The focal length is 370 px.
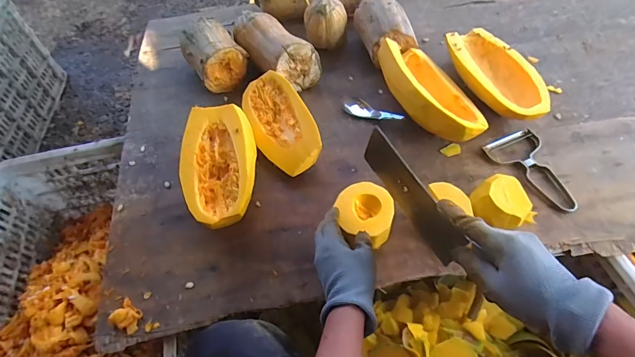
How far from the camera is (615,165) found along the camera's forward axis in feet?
1.913

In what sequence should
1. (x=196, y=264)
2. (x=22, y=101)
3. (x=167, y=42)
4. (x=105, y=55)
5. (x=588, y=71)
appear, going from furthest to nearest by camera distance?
(x=105, y=55), (x=22, y=101), (x=167, y=42), (x=588, y=71), (x=196, y=264)

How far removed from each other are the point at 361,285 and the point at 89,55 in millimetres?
1437

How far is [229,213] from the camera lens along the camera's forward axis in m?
0.532

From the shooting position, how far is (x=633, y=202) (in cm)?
54.4

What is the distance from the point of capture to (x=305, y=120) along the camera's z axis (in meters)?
0.607

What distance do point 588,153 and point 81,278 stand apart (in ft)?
2.850

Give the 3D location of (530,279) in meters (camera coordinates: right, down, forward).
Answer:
(0.183, 0.087, 0.319)

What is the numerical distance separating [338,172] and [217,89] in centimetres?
30.1

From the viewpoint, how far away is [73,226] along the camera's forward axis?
2.953 ft

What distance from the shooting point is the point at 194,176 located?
22.46 inches

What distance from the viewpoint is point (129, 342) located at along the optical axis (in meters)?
0.525

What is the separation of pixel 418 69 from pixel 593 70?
340 mm

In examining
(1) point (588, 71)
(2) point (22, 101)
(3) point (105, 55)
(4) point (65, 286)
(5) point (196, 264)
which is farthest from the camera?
(3) point (105, 55)

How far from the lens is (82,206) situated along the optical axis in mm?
888

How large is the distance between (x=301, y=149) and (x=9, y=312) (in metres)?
0.630

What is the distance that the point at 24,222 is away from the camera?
0.790m

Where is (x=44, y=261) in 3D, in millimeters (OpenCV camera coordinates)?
(-577, 174, 798)

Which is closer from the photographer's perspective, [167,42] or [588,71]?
[588,71]

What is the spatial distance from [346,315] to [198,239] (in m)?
0.284

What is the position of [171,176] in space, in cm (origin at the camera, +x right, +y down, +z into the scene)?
(-25.4, -0.3, 65.2)

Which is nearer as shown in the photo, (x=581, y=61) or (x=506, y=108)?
(x=506, y=108)
